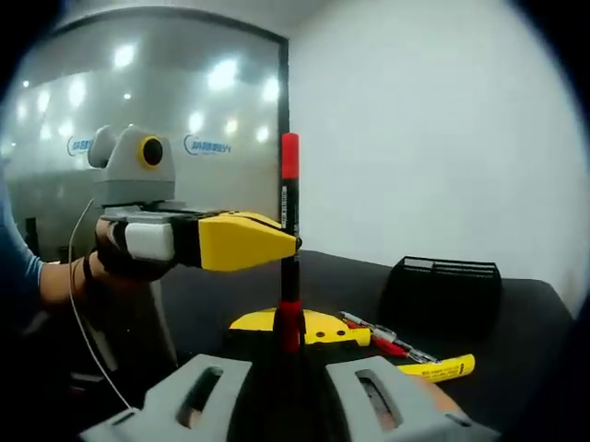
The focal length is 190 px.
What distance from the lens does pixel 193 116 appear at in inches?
29.44

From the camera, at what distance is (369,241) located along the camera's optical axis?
2.329 feet

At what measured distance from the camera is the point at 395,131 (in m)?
0.587

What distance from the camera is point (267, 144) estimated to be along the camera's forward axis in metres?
1.019

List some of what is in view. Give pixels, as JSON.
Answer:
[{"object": "black mesh holder", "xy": [444, 293]}, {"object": "dark table", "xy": [525, 341]}, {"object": "yellow glue stick", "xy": [444, 369]}]

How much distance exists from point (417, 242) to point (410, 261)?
258 millimetres

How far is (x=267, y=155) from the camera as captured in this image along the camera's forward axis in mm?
1022

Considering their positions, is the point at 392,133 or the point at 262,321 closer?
the point at 262,321

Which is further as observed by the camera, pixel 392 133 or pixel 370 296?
pixel 392 133

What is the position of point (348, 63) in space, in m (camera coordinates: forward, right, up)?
(0.682, 0.266, 0.750)

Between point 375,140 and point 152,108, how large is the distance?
3.246ft

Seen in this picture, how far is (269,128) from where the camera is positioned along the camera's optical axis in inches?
40.12

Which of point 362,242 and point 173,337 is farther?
point 362,242

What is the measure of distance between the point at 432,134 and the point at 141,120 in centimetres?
116.3

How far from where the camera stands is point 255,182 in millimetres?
986

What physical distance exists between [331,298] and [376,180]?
1.552ft

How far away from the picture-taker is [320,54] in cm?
80.4

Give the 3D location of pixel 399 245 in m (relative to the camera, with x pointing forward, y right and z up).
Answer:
(0.612, 0.374, -0.088)
